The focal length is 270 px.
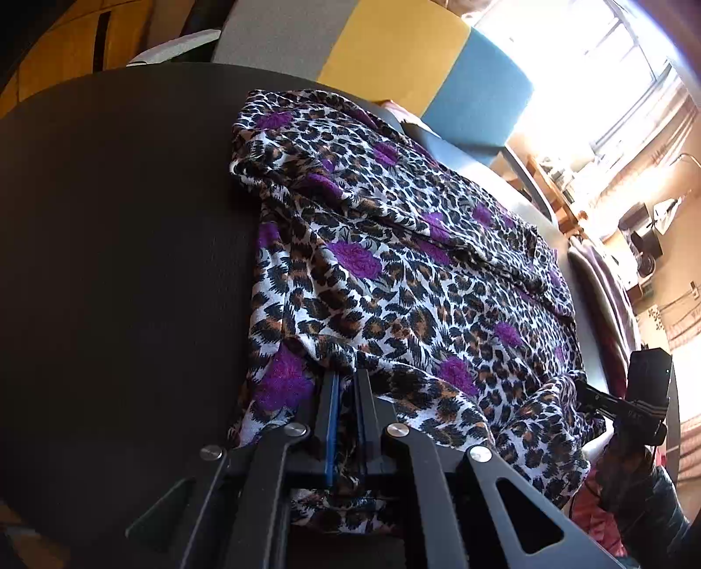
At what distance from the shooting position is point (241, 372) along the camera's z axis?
129 mm

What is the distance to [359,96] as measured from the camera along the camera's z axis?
0.708 meters

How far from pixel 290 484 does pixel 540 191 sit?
1.032m

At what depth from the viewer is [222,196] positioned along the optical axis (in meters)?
0.170

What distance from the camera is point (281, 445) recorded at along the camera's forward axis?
2.81 inches

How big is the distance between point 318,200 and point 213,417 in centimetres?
14.9

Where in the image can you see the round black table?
[109,263]

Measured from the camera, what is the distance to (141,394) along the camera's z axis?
101mm

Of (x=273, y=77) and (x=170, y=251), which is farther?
(x=273, y=77)

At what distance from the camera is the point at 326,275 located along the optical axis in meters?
0.152

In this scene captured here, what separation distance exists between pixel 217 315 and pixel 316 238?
73 mm

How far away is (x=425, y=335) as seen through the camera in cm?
17.0

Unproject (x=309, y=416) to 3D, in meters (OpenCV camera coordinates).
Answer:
(-0.013, 0.042, 0.091)

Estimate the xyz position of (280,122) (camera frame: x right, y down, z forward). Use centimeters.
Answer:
(-5.9, -16.1, 19.9)

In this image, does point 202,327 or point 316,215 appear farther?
point 316,215

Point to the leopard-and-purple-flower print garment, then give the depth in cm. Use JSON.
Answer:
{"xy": [394, 263], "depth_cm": 18.6}

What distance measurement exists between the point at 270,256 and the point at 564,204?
4.677 feet

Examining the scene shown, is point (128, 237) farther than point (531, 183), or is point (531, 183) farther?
point (531, 183)

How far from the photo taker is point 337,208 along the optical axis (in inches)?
7.00
